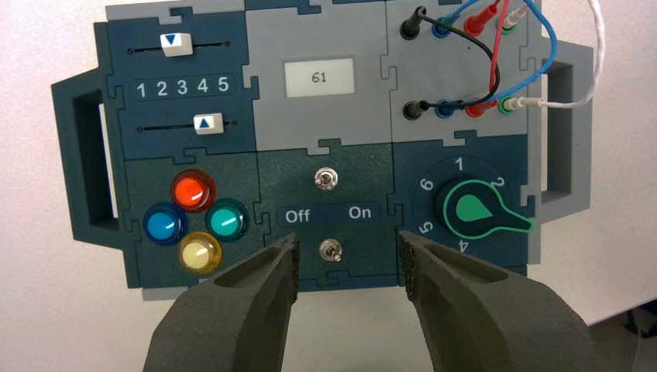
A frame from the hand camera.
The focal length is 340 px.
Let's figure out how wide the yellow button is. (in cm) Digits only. 3.0
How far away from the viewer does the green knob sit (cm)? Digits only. 22.8
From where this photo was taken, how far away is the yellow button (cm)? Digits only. 24.6
